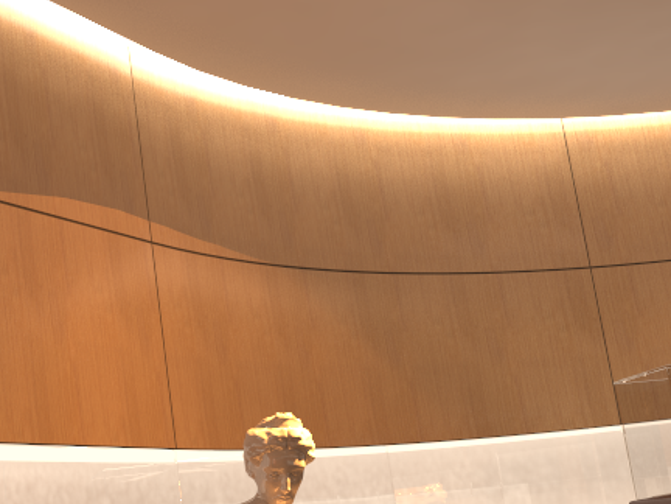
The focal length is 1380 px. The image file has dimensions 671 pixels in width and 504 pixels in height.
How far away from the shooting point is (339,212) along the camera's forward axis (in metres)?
5.97

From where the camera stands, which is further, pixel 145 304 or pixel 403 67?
pixel 403 67

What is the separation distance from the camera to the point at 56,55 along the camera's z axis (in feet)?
15.2

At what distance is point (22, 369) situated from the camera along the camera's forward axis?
408 centimetres

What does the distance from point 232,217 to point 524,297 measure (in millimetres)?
1657

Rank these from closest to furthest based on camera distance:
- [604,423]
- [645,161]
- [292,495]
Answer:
[292,495], [604,423], [645,161]

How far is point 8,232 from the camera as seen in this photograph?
4165 millimetres

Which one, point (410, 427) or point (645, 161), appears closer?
point (410, 427)

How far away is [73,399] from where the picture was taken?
428 cm

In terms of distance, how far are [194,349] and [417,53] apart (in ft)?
4.92

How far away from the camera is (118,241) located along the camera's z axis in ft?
15.5

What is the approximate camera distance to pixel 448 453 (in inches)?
237

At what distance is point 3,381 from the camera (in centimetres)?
398

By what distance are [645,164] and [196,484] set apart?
122 inches

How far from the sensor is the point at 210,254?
5.27 m

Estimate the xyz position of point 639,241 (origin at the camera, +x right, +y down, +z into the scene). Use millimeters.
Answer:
(1445, -48, 6738)

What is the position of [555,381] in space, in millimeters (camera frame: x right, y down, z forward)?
(997, 592, 6396)

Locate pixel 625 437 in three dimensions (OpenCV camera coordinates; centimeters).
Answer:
(122, 79, 596)

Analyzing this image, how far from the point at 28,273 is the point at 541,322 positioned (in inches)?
116

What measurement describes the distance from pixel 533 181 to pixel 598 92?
0.54 m

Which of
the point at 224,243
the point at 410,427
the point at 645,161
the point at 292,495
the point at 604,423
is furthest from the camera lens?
the point at 645,161

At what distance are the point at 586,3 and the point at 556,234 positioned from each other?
5.17 ft

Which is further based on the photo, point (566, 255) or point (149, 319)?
point (566, 255)
